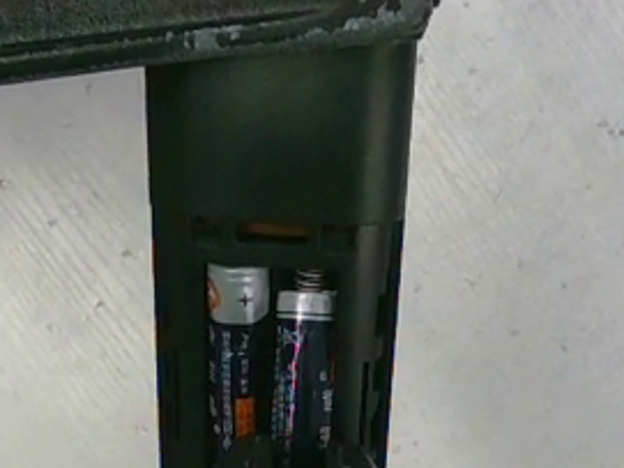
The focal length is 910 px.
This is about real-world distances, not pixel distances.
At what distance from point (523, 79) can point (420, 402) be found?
4.86 inches

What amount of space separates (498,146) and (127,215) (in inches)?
5.40

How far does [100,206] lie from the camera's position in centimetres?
33.5

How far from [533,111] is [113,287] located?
0.543 ft

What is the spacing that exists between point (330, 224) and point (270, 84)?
22 mm

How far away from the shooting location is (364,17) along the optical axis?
0.121m

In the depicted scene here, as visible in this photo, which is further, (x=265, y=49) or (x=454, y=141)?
(x=454, y=141)

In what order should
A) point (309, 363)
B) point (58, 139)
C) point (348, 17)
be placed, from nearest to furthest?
point (348, 17)
point (309, 363)
point (58, 139)

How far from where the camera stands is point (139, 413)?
0.337 meters

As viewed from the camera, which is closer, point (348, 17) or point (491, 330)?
point (348, 17)

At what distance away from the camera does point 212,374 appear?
0.147 meters

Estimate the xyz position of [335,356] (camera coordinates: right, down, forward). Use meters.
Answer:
(0.004, 0.019, 0.143)

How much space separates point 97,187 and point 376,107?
221 millimetres

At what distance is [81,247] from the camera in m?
0.335

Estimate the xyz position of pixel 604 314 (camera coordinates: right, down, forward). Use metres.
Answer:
(0.109, 0.030, 0.337)

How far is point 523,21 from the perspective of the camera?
0.333 m

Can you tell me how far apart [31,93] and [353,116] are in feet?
0.757

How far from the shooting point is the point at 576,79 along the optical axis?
0.334 meters

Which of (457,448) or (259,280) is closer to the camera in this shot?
(259,280)

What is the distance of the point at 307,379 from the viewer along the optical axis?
14.2 cm

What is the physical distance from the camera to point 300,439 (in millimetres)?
145

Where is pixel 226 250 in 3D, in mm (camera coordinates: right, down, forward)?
(-13, 3, 141)

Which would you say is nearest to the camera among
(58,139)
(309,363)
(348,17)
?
(348,17)
